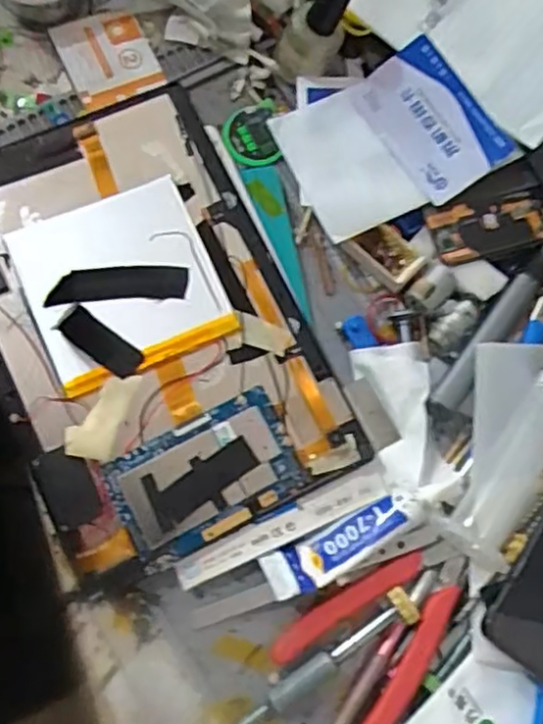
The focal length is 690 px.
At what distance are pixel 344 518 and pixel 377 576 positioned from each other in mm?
33

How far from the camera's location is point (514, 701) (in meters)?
0.333

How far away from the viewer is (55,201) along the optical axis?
1.237 feet

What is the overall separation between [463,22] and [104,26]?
21.1 centimetres

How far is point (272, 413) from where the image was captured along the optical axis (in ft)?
1.175

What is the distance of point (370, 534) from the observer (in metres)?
0.346

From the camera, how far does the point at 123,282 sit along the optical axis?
0.365 m

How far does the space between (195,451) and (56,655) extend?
1.033 feet

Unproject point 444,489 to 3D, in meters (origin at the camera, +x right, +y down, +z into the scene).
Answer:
(0.088, 0.065, 0.355)

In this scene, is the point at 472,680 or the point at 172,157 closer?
the point at 472,680

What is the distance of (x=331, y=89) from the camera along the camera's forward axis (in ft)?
1.337

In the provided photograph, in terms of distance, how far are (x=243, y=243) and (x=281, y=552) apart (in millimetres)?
164

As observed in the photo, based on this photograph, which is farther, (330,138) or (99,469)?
(330,138)

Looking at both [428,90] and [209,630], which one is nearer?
[209,630]

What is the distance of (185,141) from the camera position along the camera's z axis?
1.282 feet

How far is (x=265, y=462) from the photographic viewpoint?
1.150 feet

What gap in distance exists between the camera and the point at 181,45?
1.384ft

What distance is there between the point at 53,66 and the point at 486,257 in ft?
0.907

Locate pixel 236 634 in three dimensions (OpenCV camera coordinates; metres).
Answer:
(-0.017, 0.136, 0.346)

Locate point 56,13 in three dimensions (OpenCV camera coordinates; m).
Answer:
(-0.128, -0.206, 0.412)

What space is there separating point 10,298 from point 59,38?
0.542ft
